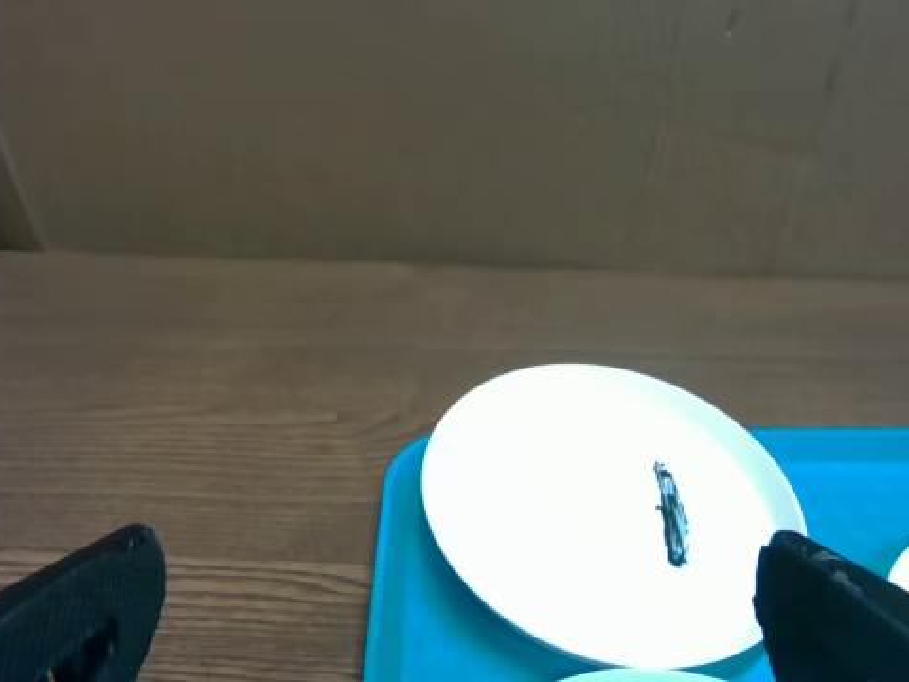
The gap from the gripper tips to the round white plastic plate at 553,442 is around 26.0 centimeters.
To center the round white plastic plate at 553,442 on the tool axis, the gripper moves 5.3 centimeters to the right and 13.2 centimeters down.
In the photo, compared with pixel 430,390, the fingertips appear lower.
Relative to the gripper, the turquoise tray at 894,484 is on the right.
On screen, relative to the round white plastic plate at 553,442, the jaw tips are lower.
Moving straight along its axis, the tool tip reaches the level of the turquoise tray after 20.9 centimeters.
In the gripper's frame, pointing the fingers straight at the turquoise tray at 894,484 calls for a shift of 25.0 centimeters to the right and 15.5 centimeters down.
